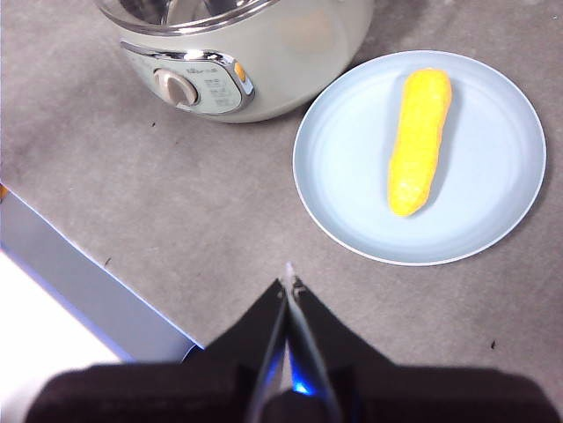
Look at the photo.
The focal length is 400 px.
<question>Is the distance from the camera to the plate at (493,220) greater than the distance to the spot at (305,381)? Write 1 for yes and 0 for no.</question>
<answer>1</answer>
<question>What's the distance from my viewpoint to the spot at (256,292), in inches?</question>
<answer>13.6in.</answer>
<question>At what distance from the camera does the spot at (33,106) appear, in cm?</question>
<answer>50.7cm.</answer>
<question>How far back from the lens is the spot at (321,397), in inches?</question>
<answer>3.2in.</answer>
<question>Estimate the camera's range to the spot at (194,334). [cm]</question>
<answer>34.5cm.</answer>
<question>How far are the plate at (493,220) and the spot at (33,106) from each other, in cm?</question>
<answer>54.0cm.</answer>
